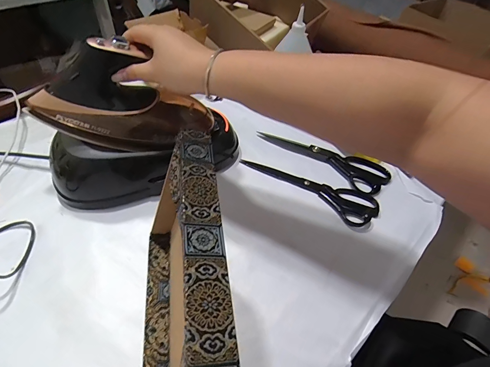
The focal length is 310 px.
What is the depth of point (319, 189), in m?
0.535
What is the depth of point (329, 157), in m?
0.560
